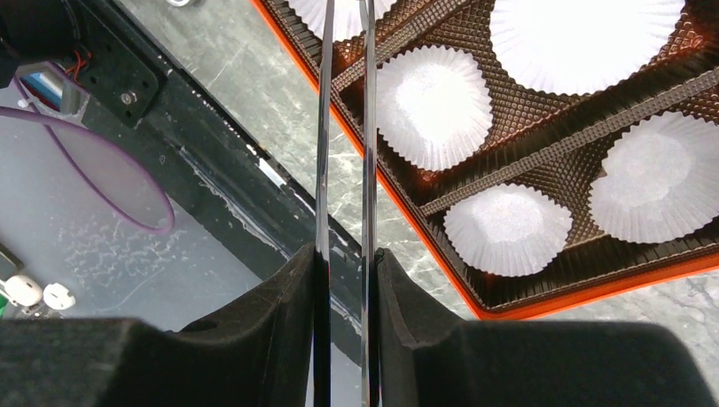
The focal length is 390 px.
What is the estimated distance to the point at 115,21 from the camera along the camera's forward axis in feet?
1.036

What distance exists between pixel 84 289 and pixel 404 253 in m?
0.476

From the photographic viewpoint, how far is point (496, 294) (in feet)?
0.988

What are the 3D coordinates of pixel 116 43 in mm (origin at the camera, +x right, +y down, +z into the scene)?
(-201, -132, 316)

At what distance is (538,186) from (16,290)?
0.705 meters

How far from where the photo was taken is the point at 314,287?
0.124 m

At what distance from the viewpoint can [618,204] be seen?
0.266m

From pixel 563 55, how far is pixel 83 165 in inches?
18.19

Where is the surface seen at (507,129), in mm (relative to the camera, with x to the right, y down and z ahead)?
(102, -51, 264)

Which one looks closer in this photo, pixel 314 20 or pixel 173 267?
pixel 314 20

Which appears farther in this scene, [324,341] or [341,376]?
[341,376]

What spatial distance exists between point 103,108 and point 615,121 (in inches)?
16.37

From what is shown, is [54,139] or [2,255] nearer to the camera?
[54,139]

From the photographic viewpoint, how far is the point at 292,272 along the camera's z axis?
0.366ft

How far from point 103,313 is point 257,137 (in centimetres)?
42.4

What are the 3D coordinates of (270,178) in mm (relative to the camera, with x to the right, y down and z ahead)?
(-82, -23, 355)

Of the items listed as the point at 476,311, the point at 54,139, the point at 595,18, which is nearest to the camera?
the point at 595,18

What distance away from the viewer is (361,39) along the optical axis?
0.249m

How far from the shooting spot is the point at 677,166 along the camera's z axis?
0.245 metres

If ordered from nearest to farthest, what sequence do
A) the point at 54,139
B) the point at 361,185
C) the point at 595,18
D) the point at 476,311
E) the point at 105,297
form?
1. the point at 595,18
2. the point at 476,311
3. the point at 361,185
4. the point at 54,139
5. the point at 105,297

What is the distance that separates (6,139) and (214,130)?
0.911 ft

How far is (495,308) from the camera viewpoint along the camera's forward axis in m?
0.296

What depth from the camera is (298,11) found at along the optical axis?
0.803 ft
